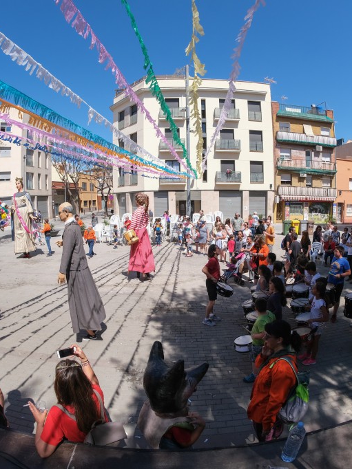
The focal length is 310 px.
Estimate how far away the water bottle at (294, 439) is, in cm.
161.0
